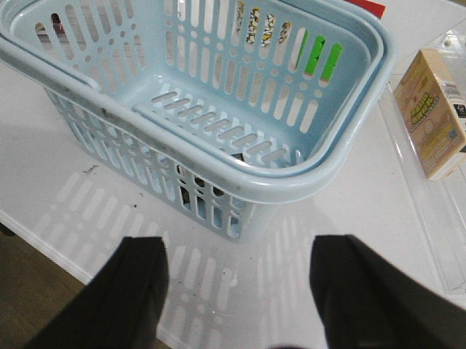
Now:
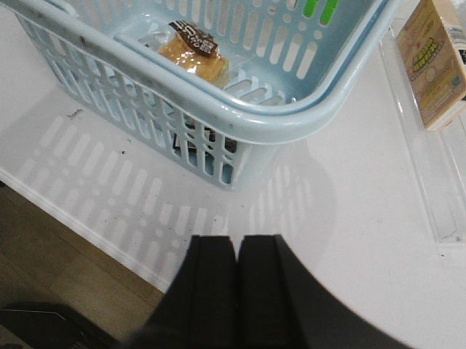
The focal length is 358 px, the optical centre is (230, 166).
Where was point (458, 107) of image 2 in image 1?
[457, 159]
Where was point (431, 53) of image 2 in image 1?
[427, 107]
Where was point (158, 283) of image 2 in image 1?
[168, 340]
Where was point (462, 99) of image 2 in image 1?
[461, 150]
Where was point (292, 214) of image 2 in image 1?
[300, 265]
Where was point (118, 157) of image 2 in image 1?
[130, 210]
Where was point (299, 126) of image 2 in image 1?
[302, 187]
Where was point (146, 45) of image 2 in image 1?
[159, 107]
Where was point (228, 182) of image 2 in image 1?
[236, 234]
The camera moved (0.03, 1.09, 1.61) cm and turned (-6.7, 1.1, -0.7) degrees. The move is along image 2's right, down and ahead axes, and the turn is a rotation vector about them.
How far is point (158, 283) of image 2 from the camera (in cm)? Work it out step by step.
Same point in image 1: (168, 340)
Lens distortion: small
Corrected for the turn = (168, 340) rotated by (6.7, -1.1, 0.7) degrees = (162, 291)
Disparity in y = 291 - 283 = 8 px, too small to triangulate
Depth ≈ 33.7 cm
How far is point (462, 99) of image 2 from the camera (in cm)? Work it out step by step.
Same point in image 1: (461, 150)
Lens distortion: small
Corrected for the turn = (461, 150) rotated by (6.7, -1.1, 0.7) degrees = (454, 111)
Disparity in y = 111 - 99 = 12 px
Pixels from centre = 111 - 166 = -55 px
Depth = (focal length * move down - pixels from centre * move ahead) / disparity = (358 * 1.09 - (-55) * 1.61) / 12 = (390.22 - (-88.55)) / 12 = 478.77 / 12 = 39.9 cm
